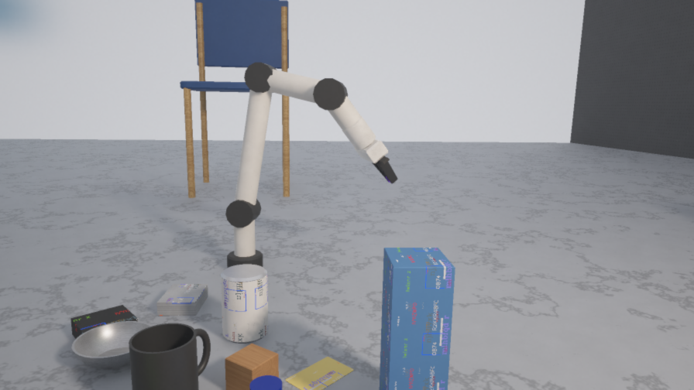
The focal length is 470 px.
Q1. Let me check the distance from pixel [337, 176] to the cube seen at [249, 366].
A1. 195.5 centimetres

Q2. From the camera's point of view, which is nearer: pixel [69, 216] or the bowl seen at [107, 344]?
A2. the bowl seen at [107, 344]

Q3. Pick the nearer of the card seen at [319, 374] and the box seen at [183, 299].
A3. the card

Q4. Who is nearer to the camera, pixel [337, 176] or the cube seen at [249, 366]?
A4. the cube seen at [249, 366]

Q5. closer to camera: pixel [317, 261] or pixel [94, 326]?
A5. pixel [94, 326]

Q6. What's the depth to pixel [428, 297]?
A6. 51.9 centimetres

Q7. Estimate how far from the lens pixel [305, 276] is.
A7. 105.0 centimetres

